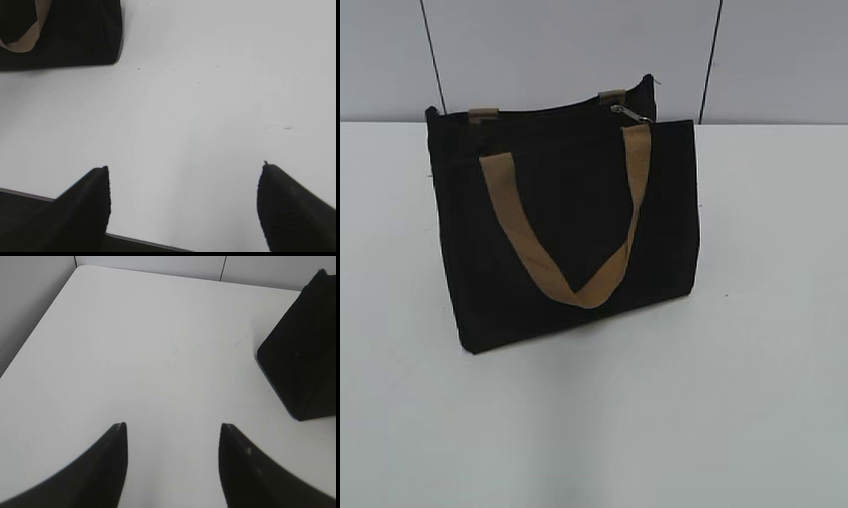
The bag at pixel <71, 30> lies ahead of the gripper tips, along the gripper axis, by 32.6 cm.
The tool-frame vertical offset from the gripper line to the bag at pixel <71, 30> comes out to 3.3 cm up.
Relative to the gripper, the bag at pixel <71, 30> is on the left.
